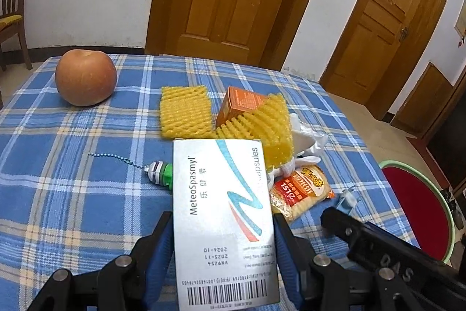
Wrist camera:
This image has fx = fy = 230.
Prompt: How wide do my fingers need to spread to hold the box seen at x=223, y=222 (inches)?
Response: Approx. 1.9in

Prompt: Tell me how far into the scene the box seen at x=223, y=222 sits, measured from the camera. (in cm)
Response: Approx. 10.4cm

